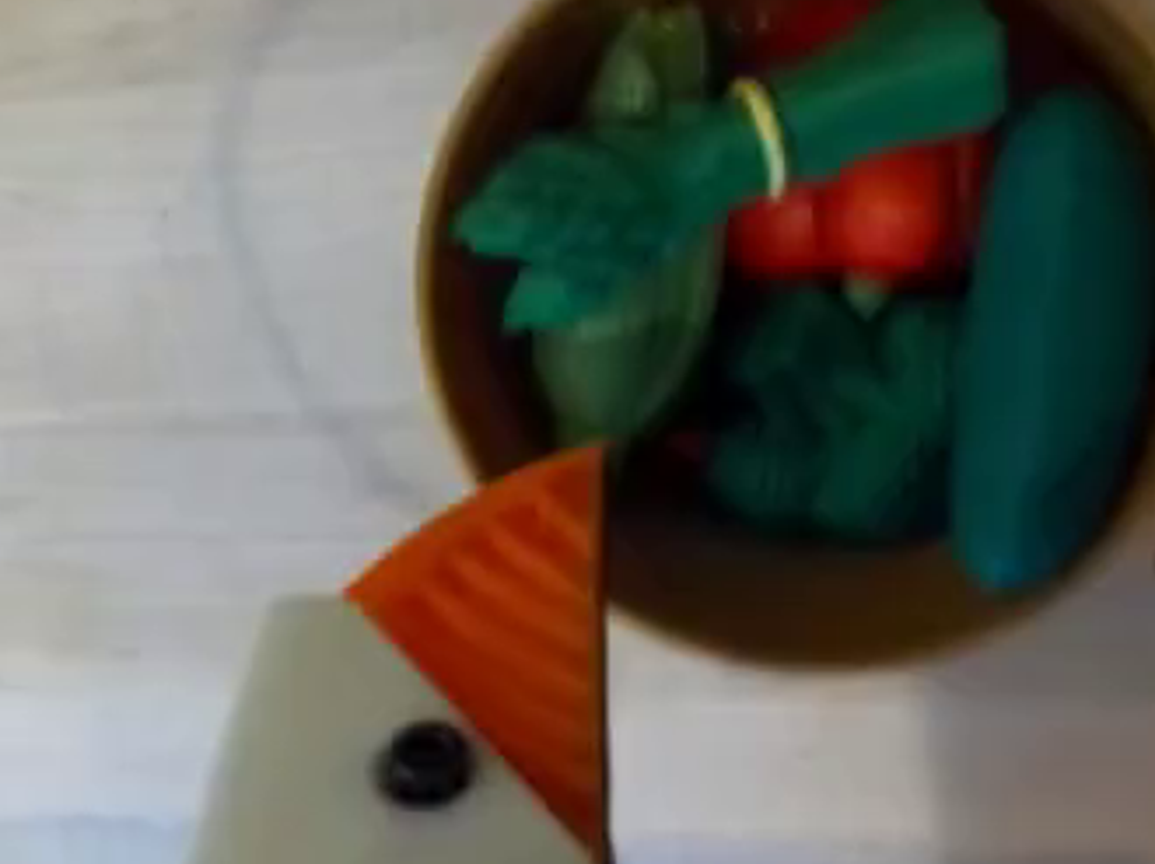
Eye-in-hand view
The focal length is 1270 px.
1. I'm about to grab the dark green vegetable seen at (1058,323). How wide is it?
It measures about 3.2 cm.
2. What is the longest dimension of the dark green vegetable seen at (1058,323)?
Roughly 8.5 cm.
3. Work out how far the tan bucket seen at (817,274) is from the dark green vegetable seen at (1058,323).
It comes to 5.1 cm.
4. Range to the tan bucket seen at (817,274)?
Roughly 24.9 cm.
